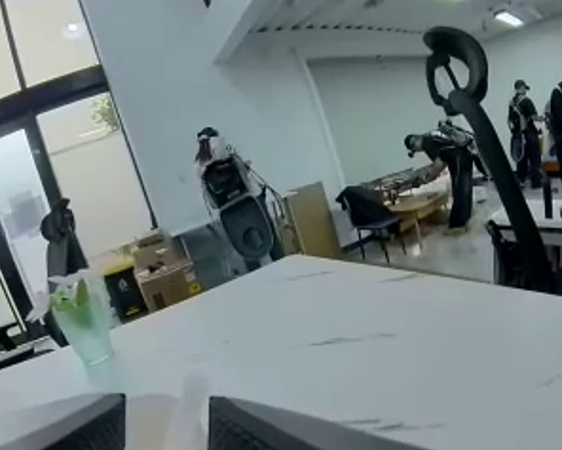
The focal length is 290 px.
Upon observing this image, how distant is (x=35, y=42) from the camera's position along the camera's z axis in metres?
2.178

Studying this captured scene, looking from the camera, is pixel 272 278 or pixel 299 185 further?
pixel 299 185

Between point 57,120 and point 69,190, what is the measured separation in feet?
2.686

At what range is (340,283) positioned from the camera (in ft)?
1.528

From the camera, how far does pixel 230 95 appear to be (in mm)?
3057

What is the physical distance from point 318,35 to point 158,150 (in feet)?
8.501

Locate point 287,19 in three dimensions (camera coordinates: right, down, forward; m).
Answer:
(0.226, -2.304, 3.073)

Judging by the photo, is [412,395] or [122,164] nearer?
[412,395]

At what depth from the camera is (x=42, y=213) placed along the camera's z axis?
229.2cm

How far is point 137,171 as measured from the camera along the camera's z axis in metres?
2.790

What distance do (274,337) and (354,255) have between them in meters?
3.365

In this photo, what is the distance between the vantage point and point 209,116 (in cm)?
294.9

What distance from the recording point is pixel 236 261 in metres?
2.540

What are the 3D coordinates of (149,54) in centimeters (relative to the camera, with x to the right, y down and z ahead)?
(-124.3, -187.0, 262.8)

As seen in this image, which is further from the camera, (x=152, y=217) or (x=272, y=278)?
(x=152, y=217)

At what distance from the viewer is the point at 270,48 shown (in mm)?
3300

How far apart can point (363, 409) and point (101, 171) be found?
10.485ft
